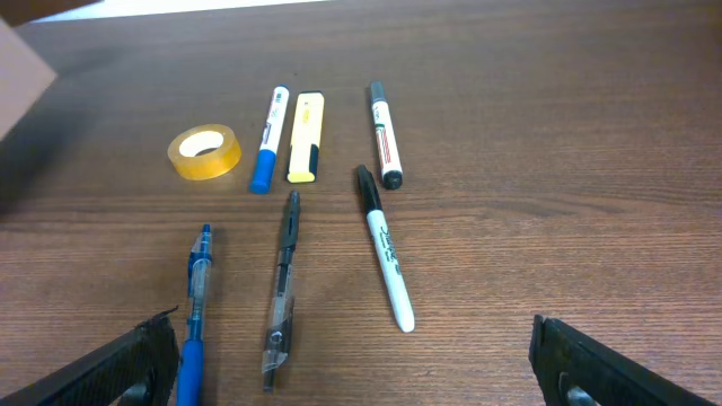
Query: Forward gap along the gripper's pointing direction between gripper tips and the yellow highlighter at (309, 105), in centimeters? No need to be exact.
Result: 28 cm
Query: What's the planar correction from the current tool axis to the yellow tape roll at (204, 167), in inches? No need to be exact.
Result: Left 5 in, then down 1 in
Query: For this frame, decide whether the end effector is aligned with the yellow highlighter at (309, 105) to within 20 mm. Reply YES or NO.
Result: NO
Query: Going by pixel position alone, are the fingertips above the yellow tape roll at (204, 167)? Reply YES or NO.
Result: NO
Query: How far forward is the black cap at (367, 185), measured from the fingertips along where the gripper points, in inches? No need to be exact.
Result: 7 in
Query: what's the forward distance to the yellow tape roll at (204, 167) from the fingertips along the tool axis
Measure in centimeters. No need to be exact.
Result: 22 cm
